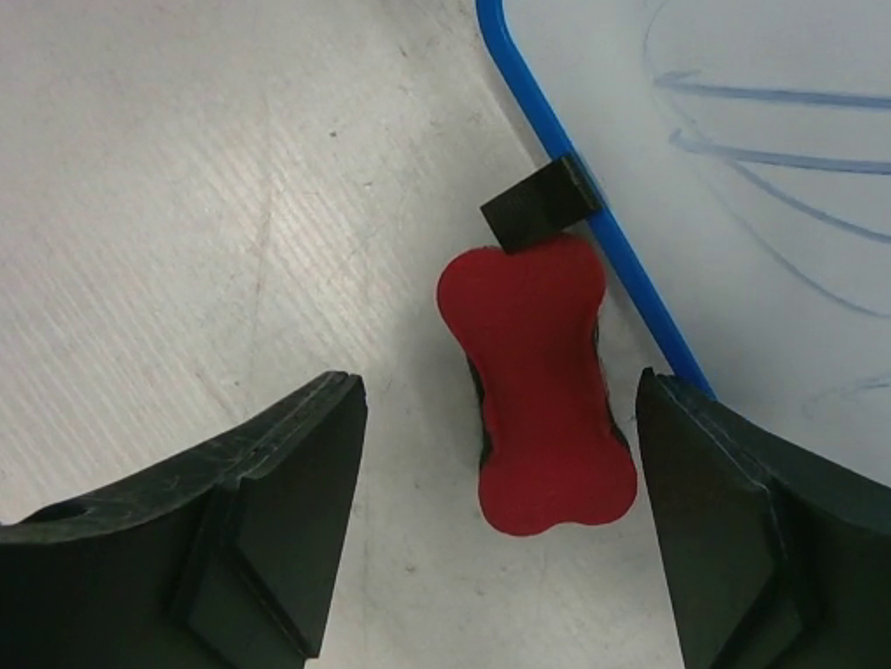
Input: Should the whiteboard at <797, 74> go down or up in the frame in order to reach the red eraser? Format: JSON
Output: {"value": "down"}
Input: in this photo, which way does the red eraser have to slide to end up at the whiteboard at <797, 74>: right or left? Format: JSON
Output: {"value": "right"}
